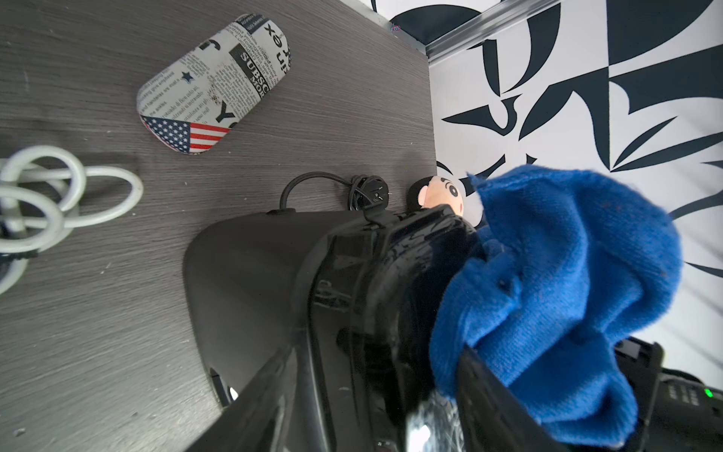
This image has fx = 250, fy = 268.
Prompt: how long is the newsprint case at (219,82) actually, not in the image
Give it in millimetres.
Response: Roughly 163 millimetres.

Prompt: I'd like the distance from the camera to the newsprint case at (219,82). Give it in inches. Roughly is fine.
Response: Looks like 9 inches.

